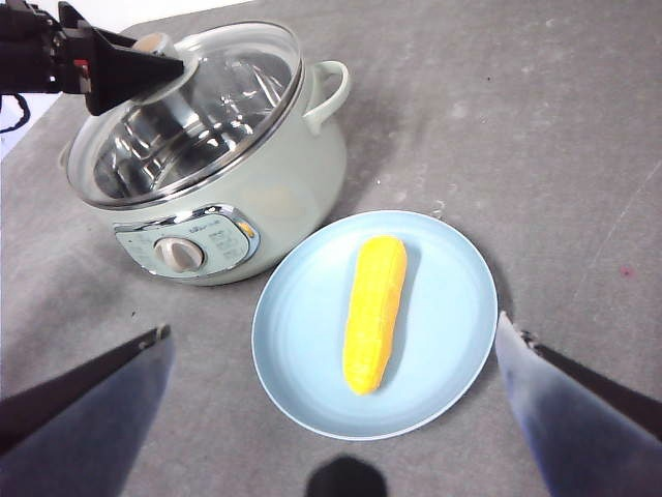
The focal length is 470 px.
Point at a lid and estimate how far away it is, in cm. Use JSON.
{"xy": [208, 105], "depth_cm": 51.8}
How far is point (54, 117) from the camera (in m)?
0.84
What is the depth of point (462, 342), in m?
0.35
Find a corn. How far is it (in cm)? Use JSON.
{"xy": [374, 310], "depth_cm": 34.9}
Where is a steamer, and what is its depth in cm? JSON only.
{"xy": [300, 175], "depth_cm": 39.8}
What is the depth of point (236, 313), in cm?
44.1
